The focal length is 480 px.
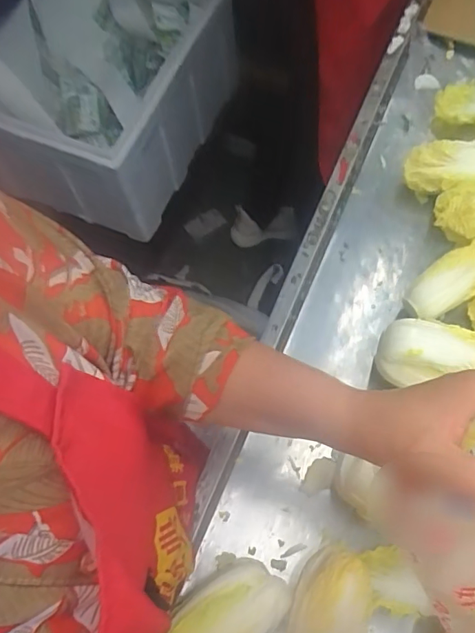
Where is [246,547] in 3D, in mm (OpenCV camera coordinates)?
(9, 236, 446)

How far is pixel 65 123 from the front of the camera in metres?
1.337

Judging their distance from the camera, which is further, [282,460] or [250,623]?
[282,460]

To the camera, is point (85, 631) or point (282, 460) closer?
point (85, 631)

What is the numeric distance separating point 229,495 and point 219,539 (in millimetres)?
46

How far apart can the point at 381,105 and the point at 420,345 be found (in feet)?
1.257

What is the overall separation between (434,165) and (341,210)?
0.116 metres

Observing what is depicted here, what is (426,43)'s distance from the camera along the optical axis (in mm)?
778

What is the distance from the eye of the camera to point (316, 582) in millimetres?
364

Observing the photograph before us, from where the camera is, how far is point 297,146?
1678mm

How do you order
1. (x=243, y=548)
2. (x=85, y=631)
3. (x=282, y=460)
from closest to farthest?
(x=85, y=631)
(x=243, y=548)
(x=282, y=460)

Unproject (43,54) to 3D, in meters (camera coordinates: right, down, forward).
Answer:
(-0.403, -0.512, 1.328)

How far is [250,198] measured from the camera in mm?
1792

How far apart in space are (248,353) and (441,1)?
27.34 inches

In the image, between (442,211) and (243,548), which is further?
(442,211)

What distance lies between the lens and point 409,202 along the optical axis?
25.96 inches

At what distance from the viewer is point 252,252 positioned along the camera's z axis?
1608 mm

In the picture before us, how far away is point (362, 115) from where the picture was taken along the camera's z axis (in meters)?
0.683

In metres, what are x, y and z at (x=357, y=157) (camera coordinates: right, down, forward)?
(0.152, -0.172, 0.661)

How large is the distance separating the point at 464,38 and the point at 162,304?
2.212ft

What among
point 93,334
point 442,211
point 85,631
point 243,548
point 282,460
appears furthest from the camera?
point 442,211

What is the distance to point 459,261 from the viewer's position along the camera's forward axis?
0.534 metres

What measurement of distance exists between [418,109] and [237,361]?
543mm
